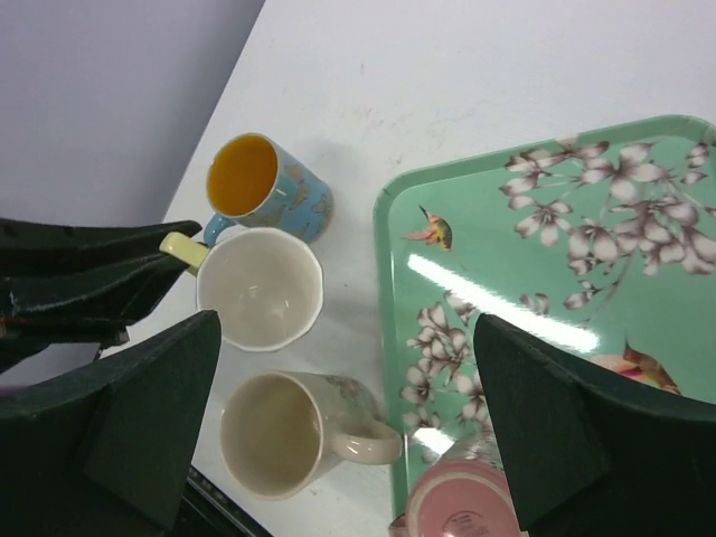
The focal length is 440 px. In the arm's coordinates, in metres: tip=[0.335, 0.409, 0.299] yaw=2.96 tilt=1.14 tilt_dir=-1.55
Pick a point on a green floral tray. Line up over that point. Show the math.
Green floral tray: at (577, 237)
Spot straight below the gripper: (477, 353)
Error right in the picture ≈ 0.095 m
Error up in the picture ≈ 0.099 m
Picture right, in the arm's axes = (cos(yaw), sin(yaw)) = (cos(2.96), sin(2.96)) = (-0.984, 0.181)
Picture up, in the arm's axes = (-sin(yaw), cos(yaw)) = (-0.181, -0.984)
Move = error right × picture right + error up × picture up = 0.095 × (-0.984, 0.181) + 0.099 × (-0.181, -0.984) = (-0.111, -0.080) m
Target = tip + move = (0.335, 0.409) + (-0.111, -0.080) = (0.224, 0.329) m
Distance to move = √((-0.111)² + (-0.080)²) = 0.137 m
Already lined up (within 0.02 m)? 0.137 ≥ 0.02, so no
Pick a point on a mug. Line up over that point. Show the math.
Mug: at (292, 425)
Spot straight below the gripper: (477, 353)
Error right in the picture ≈ -0.158 m
Error up in the picture ≈ -0.065 m
Picture right, in the arm's axes = (cos(yaw), sin(yaw)) = (cos(2.96), sin(2.96)) = (-0.984, 0.181)
Picture up, in the arm's axes = (-sin(yaw), cos(yaw)) = (-0.181, -0.984)
Move = error right × picture right + error up × picture up = -0.158 × (-0.984, 0.181) + (-0.065) × (-0.181, -0.984) = (0.167, 0.035) m
Target = tip + move = (0.335, 0.409) + (0.167, 0.035) = (0.502, 0.444) m
Distance to move = √(0.167² + 0.035²) = 0.171 m
Already lined up (within 0.02 m)? 0.171 ≥ 0.02, so no
